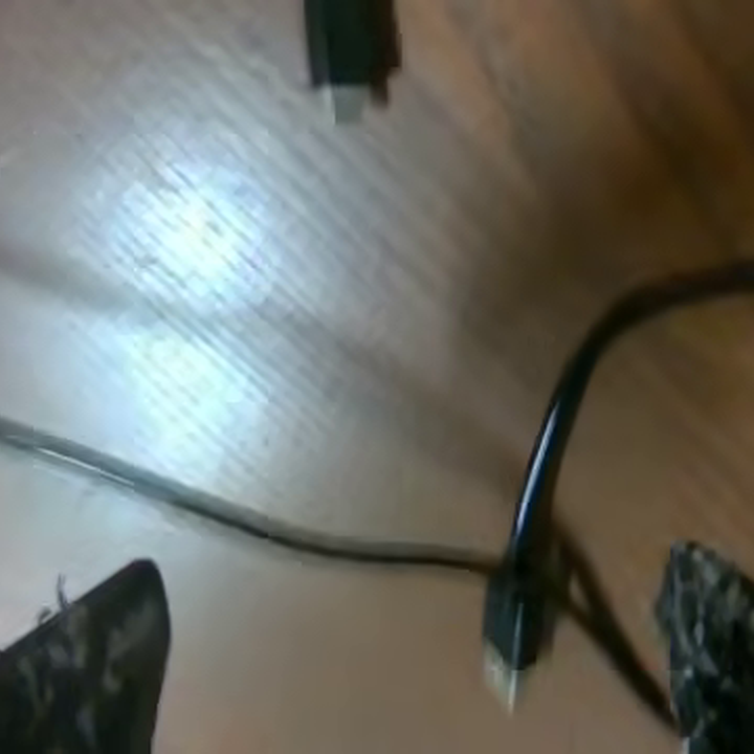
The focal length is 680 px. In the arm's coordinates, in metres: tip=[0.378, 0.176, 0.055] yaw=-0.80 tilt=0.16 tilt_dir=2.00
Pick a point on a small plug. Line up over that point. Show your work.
Small plug: at (340, 53)
Going straight down, the gripper lands at: (440, 425)
Gap right in the picture ≈ -0.019 m
Gap up in the picture ≈ 0.075 m
Picture right, in the arm's axes = (cos(yaw), sin(yaw)) = (cos(-0.80), sin(-0.80)) = (0.697, -0.717)
Picture up, in the arm's axes = (-sin(yaw), cos(yaw)) = (0.717, 0.697)
Move = gap right × picture right + gap up × picture up = -0.019 × (0.697, -0.717) + 0.075 × (0.717, 0.697) = (0.041, 0.066) m
Target = tip + move = (0.378, 0.176) + (0.041, 0.066) = (0.419, 0.242) m
Length of the move = √(0.041² + 0.066²) = 0.078 m
Lined up before moving (within 0.02 m)? 0.078 ≥ 0.02, so no
